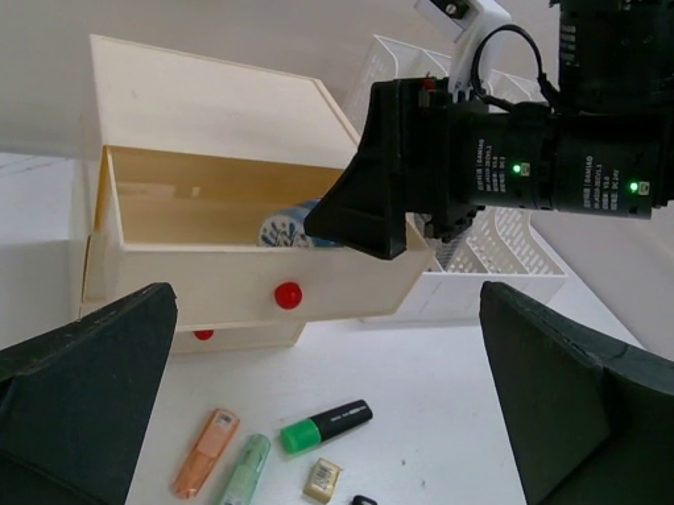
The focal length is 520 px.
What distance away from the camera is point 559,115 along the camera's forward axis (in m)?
0.262

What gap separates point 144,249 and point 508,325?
217 mm

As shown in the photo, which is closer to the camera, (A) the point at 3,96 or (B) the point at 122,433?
(B) the point at 122,433

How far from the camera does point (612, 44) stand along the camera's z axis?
0.723 ft

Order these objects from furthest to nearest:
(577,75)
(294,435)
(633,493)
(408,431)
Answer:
(408,431) > (294,435) > (577,75) > (633,493)

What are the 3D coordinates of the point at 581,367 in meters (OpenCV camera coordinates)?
(0.041, 0.019, 0.086)

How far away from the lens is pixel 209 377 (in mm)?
517

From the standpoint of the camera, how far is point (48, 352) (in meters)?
0.094

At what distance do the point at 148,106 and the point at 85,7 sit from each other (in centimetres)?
30.3

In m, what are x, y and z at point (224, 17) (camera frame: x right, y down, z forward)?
(-0.145, -0.303, 0.656)

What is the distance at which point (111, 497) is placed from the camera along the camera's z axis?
0.370 feet

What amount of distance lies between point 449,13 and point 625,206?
141 millimetres

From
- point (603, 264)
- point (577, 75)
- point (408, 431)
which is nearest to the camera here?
point (577, 75)

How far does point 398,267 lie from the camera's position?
38.5 centimetres

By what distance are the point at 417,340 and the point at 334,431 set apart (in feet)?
0.666

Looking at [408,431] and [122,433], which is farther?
[408,431]

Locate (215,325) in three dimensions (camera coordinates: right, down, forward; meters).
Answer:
(-0.081, 0.048, 0.349)

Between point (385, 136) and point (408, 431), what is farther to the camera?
point (408, 431)

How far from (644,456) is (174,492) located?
1.415 feet

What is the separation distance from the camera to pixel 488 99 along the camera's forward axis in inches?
11.93

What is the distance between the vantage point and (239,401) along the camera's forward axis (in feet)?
1.673

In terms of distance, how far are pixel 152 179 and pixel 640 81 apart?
1.001 feet

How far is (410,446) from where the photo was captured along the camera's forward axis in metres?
0.547
